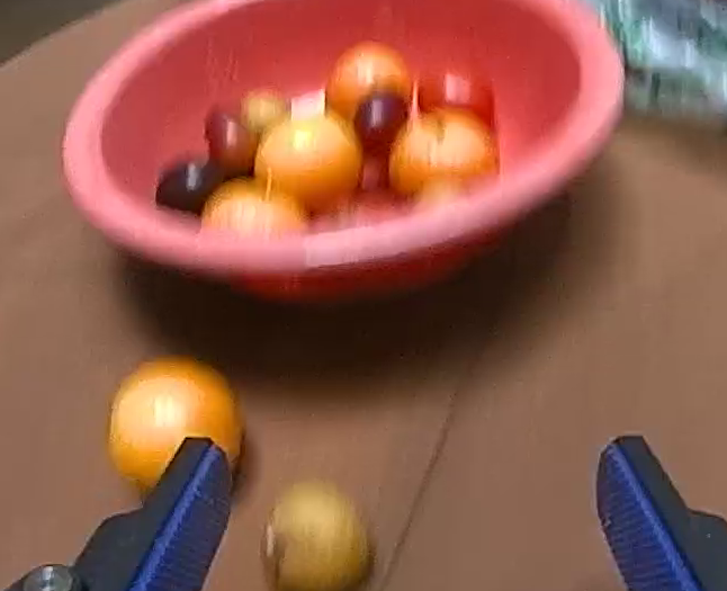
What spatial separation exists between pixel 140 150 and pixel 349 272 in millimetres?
110

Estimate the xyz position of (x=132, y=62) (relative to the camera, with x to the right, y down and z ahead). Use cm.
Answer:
(-9.5, -9.3, 25.7)

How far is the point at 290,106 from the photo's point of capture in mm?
303

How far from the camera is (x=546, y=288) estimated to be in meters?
0.221

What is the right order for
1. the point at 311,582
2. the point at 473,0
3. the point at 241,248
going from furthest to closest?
the point at 473,0, the point at 241,248, the point at 311,582

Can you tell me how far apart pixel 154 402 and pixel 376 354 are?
0.072 metres

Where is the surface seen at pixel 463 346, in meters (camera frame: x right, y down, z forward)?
(0.031, 0.016, 0.211)

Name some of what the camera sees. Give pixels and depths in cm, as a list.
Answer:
- small brown pear (316, 540): 15.1 cm
- red bowl (511, 20): 25.6 cm

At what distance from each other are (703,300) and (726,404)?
0.041 m

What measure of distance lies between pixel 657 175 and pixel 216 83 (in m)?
0.189

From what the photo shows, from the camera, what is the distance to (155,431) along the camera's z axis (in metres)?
0.169

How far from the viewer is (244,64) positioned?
0.292 meters

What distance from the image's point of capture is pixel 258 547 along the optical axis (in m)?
0.176

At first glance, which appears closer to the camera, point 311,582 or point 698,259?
point 311,582

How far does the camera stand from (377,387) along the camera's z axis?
0.206 metres

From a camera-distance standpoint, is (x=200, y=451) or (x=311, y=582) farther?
(x=311, y=582)

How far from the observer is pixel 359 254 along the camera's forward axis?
0.537 feet

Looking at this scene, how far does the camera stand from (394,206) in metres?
0.248
